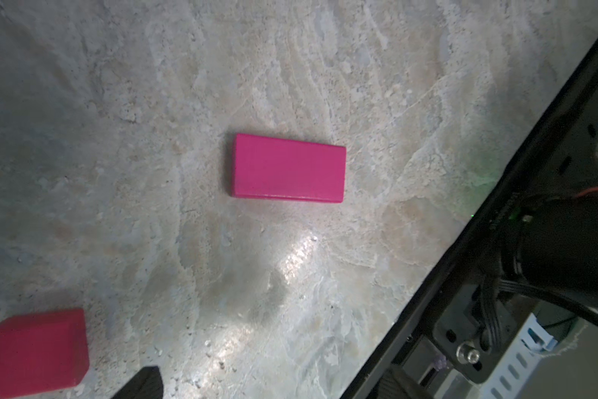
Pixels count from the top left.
The z-distance from the camera to the pink block @ [282, 168] is 13.1 centimeters.
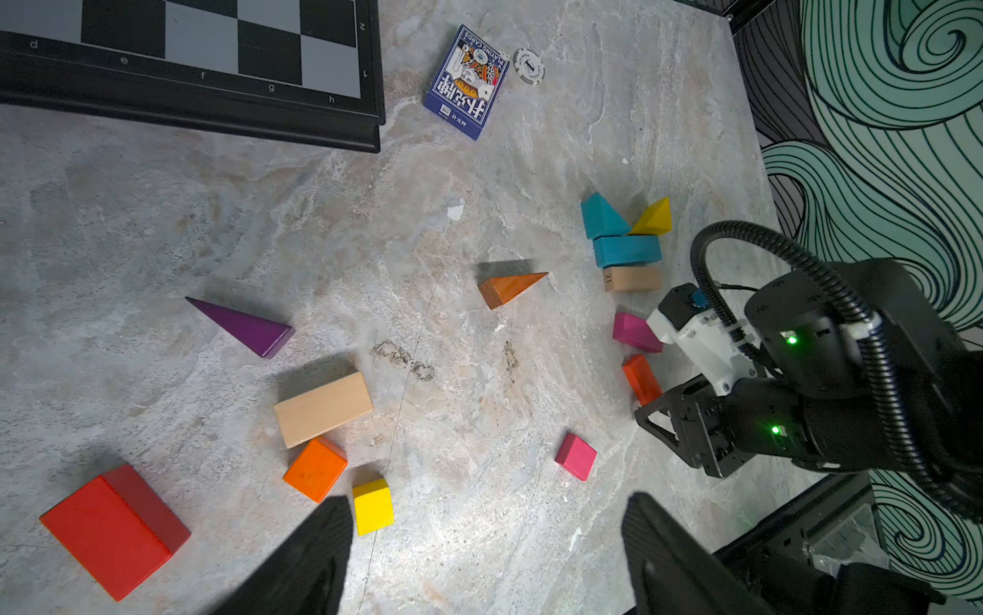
The z-distance from the camera to the orange block @ [319, 466] is 23.1 centimeters.
